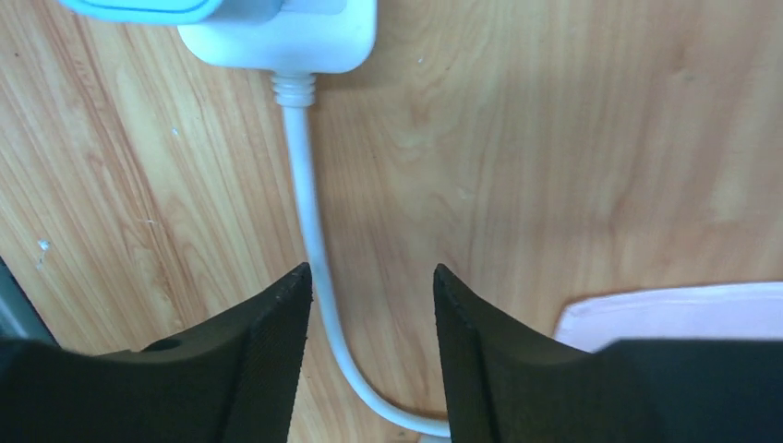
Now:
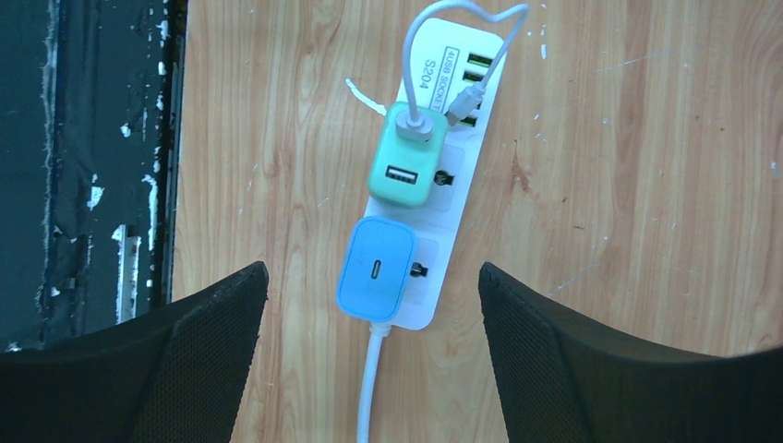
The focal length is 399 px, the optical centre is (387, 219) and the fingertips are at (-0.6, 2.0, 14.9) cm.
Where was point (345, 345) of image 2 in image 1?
[241, 138]
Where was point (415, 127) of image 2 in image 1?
out of view
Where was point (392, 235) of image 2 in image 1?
out of view
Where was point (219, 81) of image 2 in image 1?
out of view
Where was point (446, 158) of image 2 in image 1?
out of view
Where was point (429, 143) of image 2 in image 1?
out of view
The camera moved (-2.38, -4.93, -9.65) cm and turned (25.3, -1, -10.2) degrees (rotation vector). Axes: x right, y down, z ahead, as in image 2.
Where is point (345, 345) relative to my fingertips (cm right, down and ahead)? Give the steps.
Same point in image 1: (241, 138)
Lens distortion: small
Corrected for the turn = (241, 138) rotated by (-25.3, 1, 10.2) degrees = (250, 292)
Disparity in x = 250 - 345 = -95 px
Pixels from centre = 250 - 387 = -137 px
Depth = (focal length · move right - pixels from centre · move ahead) / disparity = (399 · (-2.38) - (-137) · (-9.65)) / (-95) = (-949.62 - 1322.05) / (-95) = -2271.67 / (-95) = 23.9 cm
Right of the camera = (x - centre x) · depth / focal length = (345 - 387) · 23.9 / 399 = -2.5 cm
Down from the camera = (y - centre y) · depth / focal length = (345 - 219) · 23.9 / 399 = 7.5 cm
Offset = (right, down, depth) - fingertips = (-2.5, 7.5, 23.9) - (-0.6, 2.0, 14.9) = (-1.9, 5.5, 9.0) cm
Would the fingertips close on that exact spot? no
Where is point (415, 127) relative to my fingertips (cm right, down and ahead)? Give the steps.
Same point in image 1: out of view, so can't triangulate
Estimated depth ≈ 15.0 cm
Right of the camera = (x - centre x) · depth / focal length = (415 - 387) · 15.0 / 399 = 1.1 cm
Down from the camera = (y - centre y) · depth / focal length = (127 - 219) · 15.0 / 399 = -3.5 cm
Offset = (right, down, depth) - fingertips = (1.1, -3.5, 15.0) - (-0.6, 2.0, 14.9) = (1.7, -5.5, 0.1) cm
Would the fingertips close on that exact spot? no
